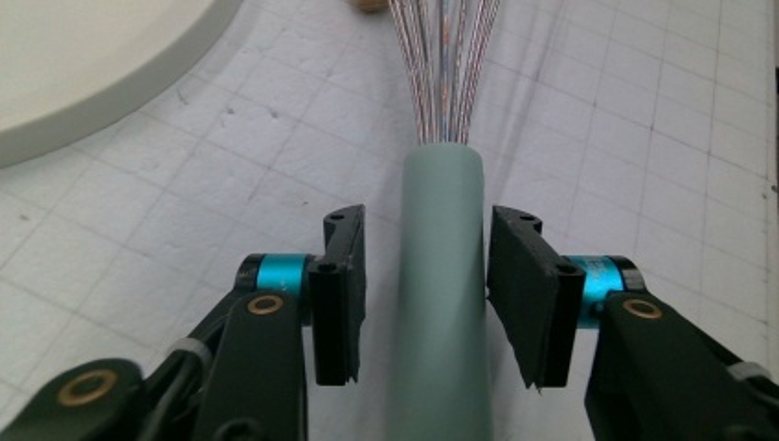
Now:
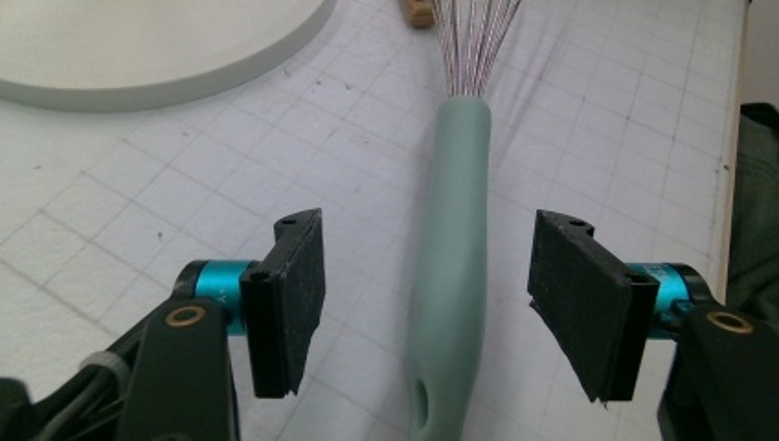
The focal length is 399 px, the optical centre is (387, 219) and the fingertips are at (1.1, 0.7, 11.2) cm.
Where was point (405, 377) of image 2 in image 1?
out of view
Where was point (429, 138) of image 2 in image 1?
[394, 189]
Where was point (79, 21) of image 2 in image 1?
out of view
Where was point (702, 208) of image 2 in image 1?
[752, 252]
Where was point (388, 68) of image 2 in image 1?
[330, 80]
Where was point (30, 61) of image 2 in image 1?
out of view
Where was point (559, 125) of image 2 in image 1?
[567, 148]
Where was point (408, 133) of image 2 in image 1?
[364, 181]
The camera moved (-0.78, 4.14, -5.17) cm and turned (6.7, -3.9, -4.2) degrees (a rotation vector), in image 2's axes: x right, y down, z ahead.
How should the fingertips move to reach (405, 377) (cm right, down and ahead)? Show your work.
In image 1: out of view, so can't triangulate
Depth ~ 12.9 cm
Right of the camera = (x - centre x) * depth / focal length = (405 - 387) * 12.9 / 399 = 0.6 cm
Down from the camera = (y - centre y) * depth / focal length = (377 - 219) * 12.9 / 399 = 5.1 cm
Offset = (right, down, depth) - fingertips = (0.6, 5.1, 12.9) - (1.1, 0.7, 11.2) = (-0.5, 4.4, 1.7) cm
Would closing now pinch that exact spot? no
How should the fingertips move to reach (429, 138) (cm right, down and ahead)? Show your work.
In image 1: (394, 189)
Lens distortion: small
Without the rotation = (394, 189) rotated by (-6.7, 3.9, 4.2) degrees = (422, 237)
Disparity in y = 237 - 138 = 99 px
Pixels from centre = 237 - 219 = 18 px
Depth = (focal length * move down - pixels from centre * move ahead) / disparity = (399 * 4.14 - 18 * (-5.17)) / 99 = (1651.86 - (-93.06)) / 99 = 1744.92 / 99 = 17.6 cm
Right of the camera = (x - centre x) * depth / focal length = (429 - 387) * 17.6 / 399 = 1.9 cm
Down from the camera = (y - centre y) * depth / focal length = (138 - 219) * 17.6 / 399 = -3.6 cm
Offset = (right, down, depth) - fingertips = (1.9, -3.6, 17.6) - (1.1, 0.7, 11.2) = (0.8, -4.3, 6.4) cm
Would closing now pinch that exact spot? no
